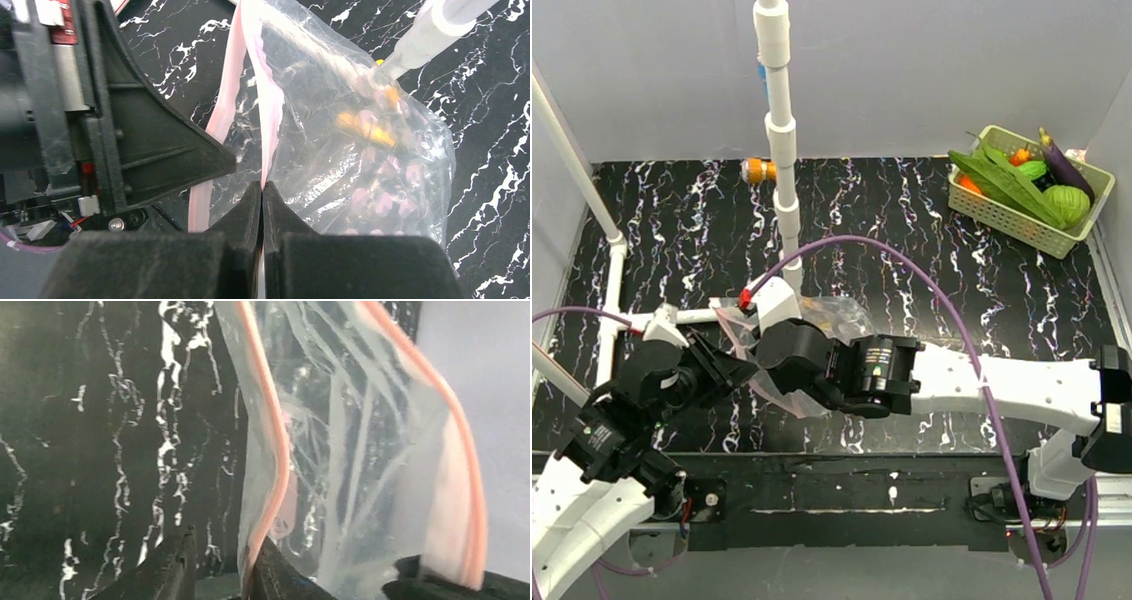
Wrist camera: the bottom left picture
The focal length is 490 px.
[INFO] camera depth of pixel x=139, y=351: 33 centimeters
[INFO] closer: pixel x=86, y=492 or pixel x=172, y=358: pixel x=86, y=492
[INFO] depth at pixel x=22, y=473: 26 centimeters
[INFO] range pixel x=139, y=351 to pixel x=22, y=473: 11 centimeters
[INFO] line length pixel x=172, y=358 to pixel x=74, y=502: 13 centimeters
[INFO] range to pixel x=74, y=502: 29 centimeters
